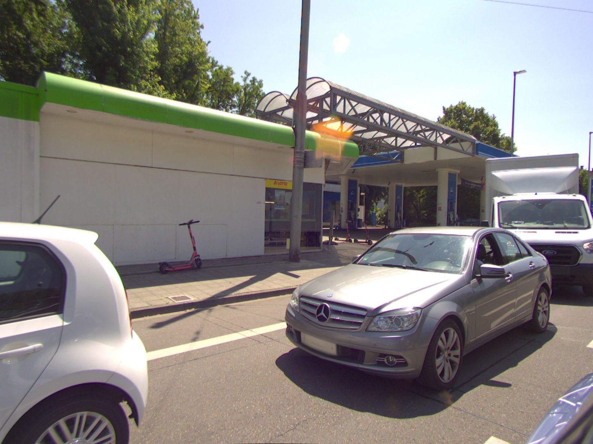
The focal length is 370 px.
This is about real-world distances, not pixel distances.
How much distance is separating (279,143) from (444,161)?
654 inches

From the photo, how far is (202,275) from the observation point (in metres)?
8.48

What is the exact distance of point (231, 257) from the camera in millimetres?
10855

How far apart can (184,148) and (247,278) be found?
389 centimetres

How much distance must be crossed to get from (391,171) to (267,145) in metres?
20.1

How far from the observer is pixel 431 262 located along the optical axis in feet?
17.1

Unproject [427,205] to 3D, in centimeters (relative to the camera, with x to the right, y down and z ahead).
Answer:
(1692, -211, 4859)

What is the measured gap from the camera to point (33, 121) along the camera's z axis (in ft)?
23.7

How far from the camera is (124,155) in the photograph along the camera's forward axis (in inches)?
342

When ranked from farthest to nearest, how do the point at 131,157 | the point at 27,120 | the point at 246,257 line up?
the point at 246,257 > the point at 131,157 > the point at 27,120

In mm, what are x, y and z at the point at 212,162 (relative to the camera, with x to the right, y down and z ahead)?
(-2396, -1619, 10350)

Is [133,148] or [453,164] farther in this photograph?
[453,164]

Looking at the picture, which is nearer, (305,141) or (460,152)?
(305,141)

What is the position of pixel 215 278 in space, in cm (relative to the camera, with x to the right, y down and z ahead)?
(-184, 123, 823)

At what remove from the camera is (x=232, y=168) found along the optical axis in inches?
425

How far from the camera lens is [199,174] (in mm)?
10113

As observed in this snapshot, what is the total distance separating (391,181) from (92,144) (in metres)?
33.2

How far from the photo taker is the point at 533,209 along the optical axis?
9720 mm

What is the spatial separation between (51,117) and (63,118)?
0.24 meters

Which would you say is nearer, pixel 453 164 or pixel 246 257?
pixel 246 257

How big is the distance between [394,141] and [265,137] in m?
14.8

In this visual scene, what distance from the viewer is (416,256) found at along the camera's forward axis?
5.36m

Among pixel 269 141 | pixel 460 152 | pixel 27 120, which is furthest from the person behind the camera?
pixel 460 152
